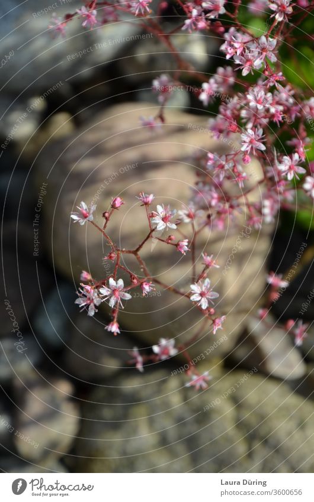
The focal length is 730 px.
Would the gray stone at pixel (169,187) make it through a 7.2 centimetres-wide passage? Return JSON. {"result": false}
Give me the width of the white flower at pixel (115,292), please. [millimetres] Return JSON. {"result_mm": 10}
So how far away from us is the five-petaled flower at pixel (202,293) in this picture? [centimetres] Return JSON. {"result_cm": 27.0}
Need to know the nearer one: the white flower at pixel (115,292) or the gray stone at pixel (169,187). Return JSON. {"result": "white flower"}
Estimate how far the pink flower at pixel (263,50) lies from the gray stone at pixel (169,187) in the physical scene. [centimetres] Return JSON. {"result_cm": 7.4}
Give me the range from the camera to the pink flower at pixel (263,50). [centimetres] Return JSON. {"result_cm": 26.1}
